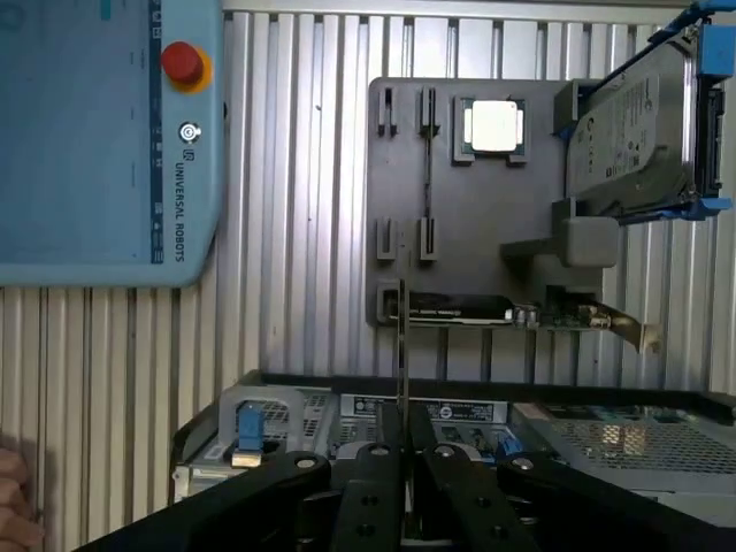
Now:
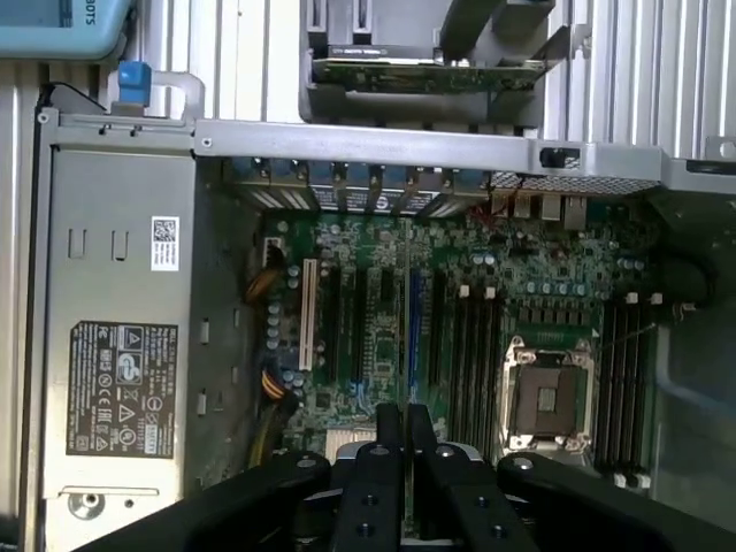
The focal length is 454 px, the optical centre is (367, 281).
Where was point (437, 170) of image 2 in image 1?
hidden
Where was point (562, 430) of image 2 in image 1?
out of view
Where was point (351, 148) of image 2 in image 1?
hidden
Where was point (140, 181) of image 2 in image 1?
hidden
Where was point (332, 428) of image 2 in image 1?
out of view
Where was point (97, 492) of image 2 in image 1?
out of view
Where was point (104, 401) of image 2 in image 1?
out of view
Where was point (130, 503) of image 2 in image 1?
out of view
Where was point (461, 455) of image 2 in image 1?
on the gripper
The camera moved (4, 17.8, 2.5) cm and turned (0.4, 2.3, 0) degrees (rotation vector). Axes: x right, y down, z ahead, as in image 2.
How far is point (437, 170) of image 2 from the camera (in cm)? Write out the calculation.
In image 1: hidden, so can't triangulate
Depth by eye ~ 25.7 cm
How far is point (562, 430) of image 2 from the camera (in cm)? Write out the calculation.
In image 1: out of view, so can't triangulate
Depth by eye ~ 36.9 cm
